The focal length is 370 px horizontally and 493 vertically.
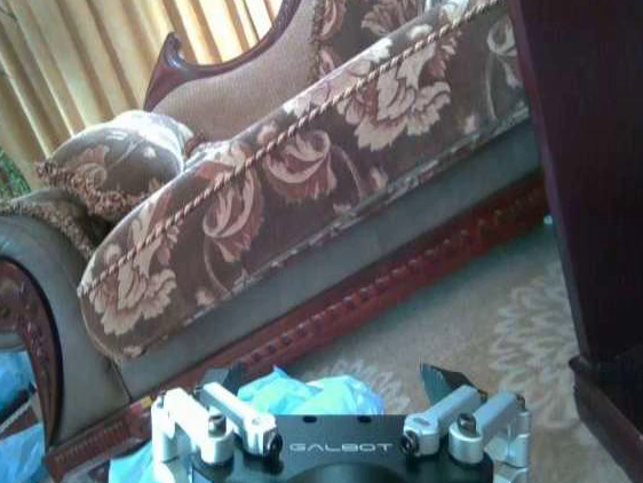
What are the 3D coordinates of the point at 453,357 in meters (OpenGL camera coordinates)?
(0.266, -0.177, -0.757)

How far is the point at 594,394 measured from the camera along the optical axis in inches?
18.92

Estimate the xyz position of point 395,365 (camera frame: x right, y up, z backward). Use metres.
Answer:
(0.161, -0.205, -0.820)

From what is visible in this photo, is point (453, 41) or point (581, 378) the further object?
point (453, 41)

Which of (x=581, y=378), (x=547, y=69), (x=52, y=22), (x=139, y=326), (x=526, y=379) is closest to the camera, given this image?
(x=547, y=69)

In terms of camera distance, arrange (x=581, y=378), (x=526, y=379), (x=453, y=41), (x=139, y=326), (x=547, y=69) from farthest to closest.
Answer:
(x=139, y=326), (x=453, y=41), (x=526, y=379), (x=581, y=378), (x=547, y=69)

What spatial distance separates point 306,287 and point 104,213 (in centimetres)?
49.1

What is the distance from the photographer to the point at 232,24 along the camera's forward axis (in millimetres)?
2193

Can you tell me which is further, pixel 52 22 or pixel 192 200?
pixel 52 22

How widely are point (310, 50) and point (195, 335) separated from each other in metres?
0.846

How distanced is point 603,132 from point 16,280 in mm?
1097

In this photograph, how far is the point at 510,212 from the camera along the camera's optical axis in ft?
2.712

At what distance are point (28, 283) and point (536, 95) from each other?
1.012 m

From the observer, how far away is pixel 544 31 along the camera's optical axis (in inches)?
16.04

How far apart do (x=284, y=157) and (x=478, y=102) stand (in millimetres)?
370

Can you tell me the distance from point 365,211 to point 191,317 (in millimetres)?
401

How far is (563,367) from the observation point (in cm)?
61.5

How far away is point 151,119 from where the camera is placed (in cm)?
126.7

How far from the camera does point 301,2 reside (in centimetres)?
160.0

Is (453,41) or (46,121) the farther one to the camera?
(46,121)

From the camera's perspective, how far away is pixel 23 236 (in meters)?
0.813

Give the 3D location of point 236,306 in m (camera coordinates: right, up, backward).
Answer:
(-0.197, -0.112, -0.849)

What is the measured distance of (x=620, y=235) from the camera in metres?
0.458
